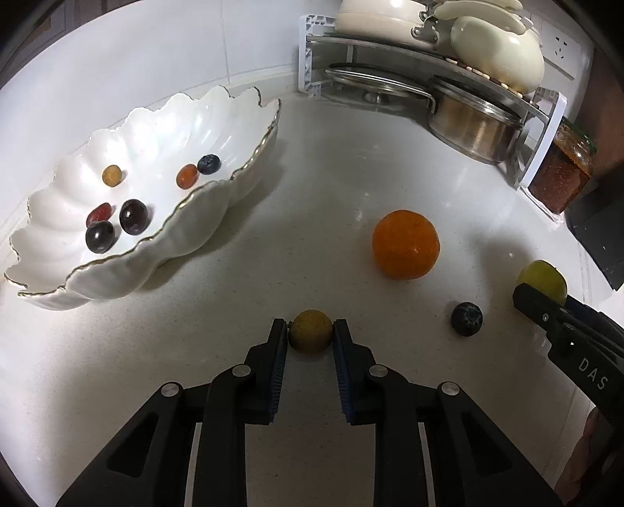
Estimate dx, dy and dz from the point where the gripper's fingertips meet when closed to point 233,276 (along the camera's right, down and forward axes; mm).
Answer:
(-48, -27, 17)

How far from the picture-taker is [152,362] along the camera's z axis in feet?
0.367

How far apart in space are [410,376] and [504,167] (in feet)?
1.242

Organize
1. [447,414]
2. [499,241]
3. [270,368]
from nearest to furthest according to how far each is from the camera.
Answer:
1. [447,414]
2. [270,368]
3. [499,241]

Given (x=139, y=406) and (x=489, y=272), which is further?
(x=489, y=272)

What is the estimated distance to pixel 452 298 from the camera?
0.141 metres

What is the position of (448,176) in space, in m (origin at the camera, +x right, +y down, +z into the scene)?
(0.160, -0.101, 0.228)

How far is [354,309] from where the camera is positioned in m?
0.137

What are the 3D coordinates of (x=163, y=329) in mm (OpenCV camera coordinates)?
(-89, 40, 124)

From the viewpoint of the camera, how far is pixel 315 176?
0.689 ft

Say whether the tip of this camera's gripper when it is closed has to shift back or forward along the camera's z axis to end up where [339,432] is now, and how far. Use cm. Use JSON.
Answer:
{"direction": "back", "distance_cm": 3.3}

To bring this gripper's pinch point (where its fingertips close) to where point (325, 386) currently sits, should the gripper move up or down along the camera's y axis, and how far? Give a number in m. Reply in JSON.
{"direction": "down", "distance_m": 0.027}

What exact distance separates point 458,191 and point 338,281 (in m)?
0.179

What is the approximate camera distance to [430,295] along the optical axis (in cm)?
14.2

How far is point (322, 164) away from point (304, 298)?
0.146 m

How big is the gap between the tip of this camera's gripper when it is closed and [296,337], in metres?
0.021

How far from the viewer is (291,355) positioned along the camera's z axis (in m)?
0.121

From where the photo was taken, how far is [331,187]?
0.659 feet

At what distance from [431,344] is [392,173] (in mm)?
170

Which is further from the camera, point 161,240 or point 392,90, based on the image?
point 392,90

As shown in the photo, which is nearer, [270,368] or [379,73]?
[270,368]

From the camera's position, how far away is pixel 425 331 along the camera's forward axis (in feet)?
0.420

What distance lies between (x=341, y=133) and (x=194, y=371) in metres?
0.295

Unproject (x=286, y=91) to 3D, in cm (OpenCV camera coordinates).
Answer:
(-4.3, -33.1, 36.9)

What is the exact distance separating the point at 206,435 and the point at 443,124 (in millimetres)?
399

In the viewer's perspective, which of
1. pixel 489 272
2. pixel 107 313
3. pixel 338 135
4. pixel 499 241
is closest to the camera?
pixel 107 313

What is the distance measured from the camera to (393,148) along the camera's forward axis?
0.254 meters
